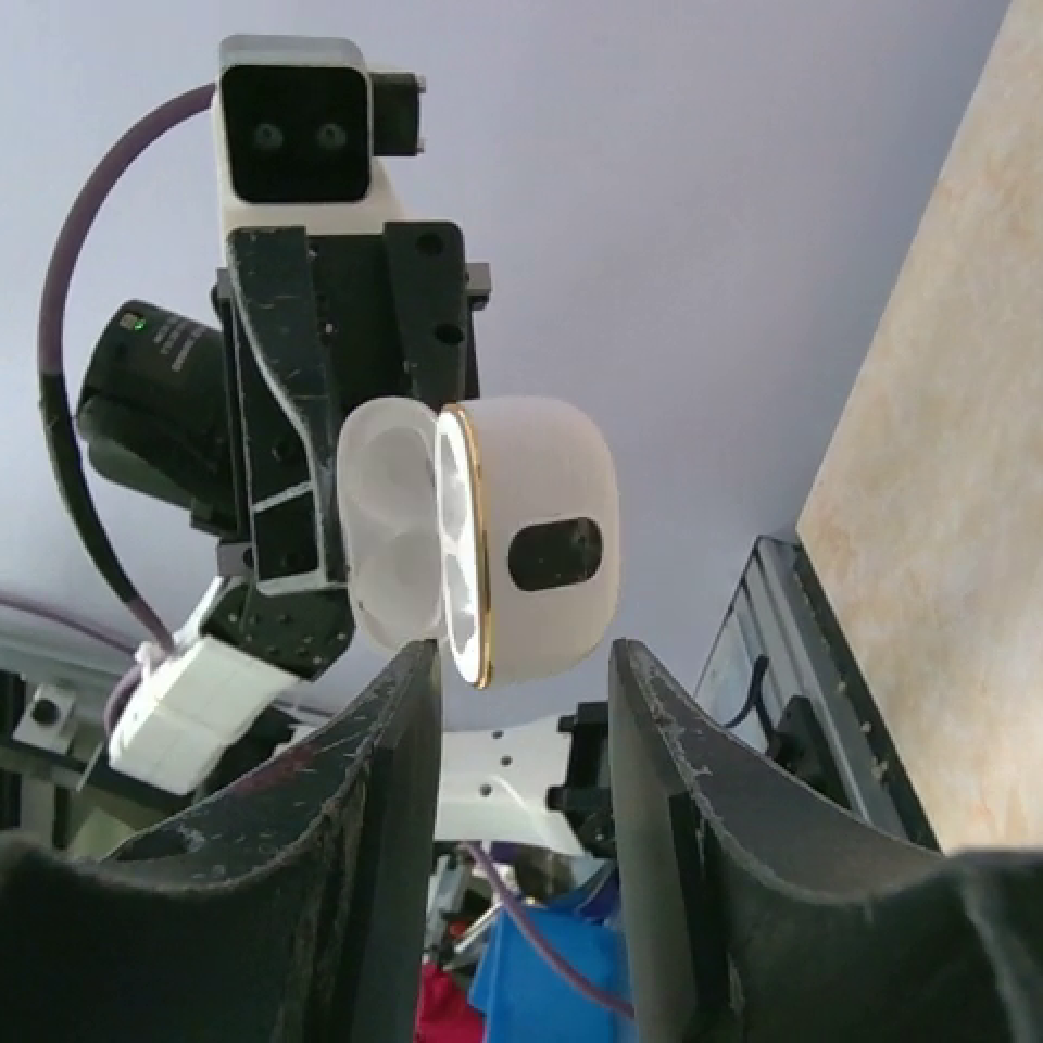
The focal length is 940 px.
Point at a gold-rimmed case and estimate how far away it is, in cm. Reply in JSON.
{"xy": [533, 546], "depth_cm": 13.2}
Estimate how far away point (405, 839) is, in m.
0.104
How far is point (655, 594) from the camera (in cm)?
83.8
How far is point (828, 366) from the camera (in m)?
0.741
